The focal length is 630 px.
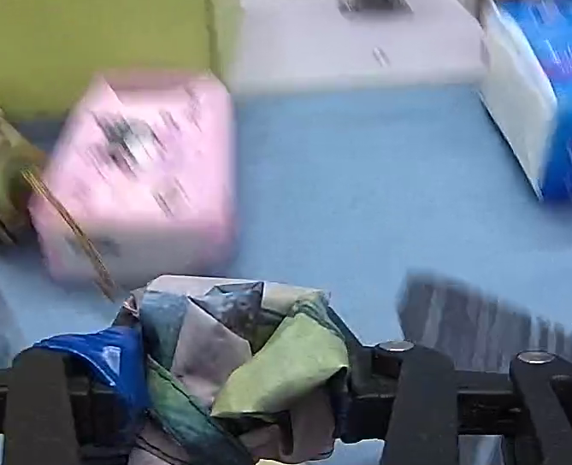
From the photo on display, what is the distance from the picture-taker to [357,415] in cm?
9.9

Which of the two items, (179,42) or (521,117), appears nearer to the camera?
(521,117)

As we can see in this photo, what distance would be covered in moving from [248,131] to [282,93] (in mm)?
35

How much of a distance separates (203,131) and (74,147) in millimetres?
53

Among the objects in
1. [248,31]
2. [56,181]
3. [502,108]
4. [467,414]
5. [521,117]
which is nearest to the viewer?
[467,414]

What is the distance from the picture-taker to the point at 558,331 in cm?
20.2

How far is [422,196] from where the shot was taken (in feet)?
0.86

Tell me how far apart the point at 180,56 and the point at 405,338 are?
6.63 inches

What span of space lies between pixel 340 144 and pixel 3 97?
0.17 metres

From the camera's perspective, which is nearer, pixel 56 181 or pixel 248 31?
pixel 56 181

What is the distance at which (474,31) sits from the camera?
369 millimetres

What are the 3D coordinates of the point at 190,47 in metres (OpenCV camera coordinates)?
(-0.044, -0.086, 0.286)

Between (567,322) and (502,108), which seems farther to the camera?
(502,108)

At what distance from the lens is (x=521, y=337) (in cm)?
20.2

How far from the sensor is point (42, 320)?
21.9 cm

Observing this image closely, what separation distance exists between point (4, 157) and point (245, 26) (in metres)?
0.20

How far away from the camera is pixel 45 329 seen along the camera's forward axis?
21.5 centimetres

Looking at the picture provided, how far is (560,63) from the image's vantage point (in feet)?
0.76

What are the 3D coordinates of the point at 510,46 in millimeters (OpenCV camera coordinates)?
(100, -79, 258)

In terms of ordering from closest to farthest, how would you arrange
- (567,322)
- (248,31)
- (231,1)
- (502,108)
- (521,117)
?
1. (567,322)
2. (521,117)
3. (502,108)
4. (231,1)
5. (248,31)

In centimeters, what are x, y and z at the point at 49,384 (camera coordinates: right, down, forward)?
(-3.2, 2.1, 8.1)

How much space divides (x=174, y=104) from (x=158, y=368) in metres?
0.18

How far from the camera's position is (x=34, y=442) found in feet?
0.22
